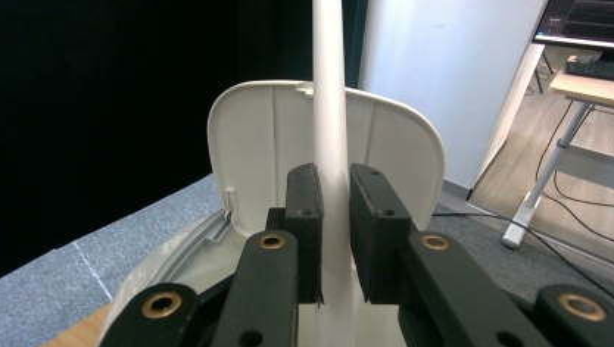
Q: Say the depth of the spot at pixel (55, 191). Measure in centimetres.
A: ~104.1cm
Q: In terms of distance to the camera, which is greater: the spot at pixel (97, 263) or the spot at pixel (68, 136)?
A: the spot at pixel (97, 263)
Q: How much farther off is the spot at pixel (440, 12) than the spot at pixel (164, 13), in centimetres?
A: ~35.7cm
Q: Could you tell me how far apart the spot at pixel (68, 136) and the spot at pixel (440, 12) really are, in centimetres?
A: ~153.3cm
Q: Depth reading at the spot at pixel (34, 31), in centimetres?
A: ~83.8cm
